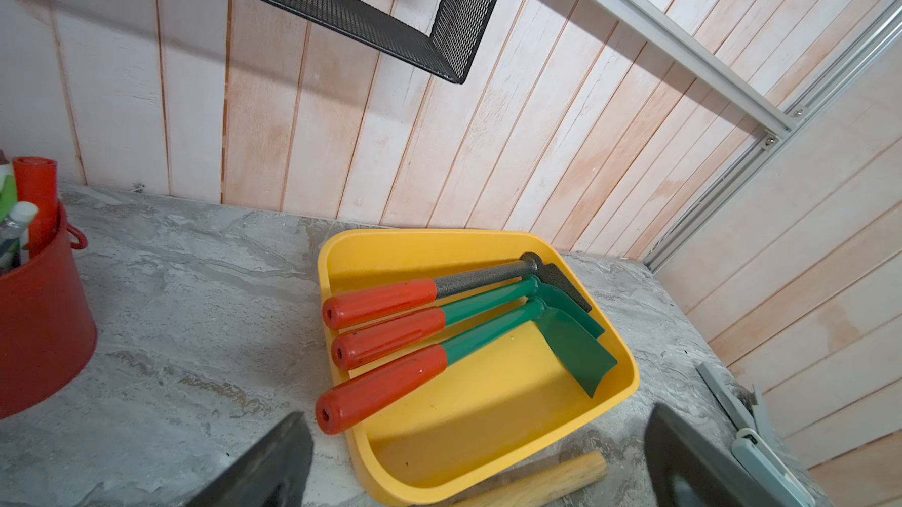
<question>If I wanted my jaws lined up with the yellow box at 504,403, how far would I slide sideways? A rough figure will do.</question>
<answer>right: 3 cm</answer>
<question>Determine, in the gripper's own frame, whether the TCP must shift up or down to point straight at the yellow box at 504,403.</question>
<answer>down</answer>
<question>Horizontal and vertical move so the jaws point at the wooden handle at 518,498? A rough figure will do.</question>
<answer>right: 4 cm and down: 25 cm</answer>
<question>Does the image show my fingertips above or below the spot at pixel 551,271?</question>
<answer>below</answer>
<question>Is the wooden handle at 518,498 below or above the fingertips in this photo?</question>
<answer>below</answer>
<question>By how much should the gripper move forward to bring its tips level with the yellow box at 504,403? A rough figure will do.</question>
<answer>19 cm</answer>
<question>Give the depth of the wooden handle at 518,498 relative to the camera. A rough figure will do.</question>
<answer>30 cm</answer>
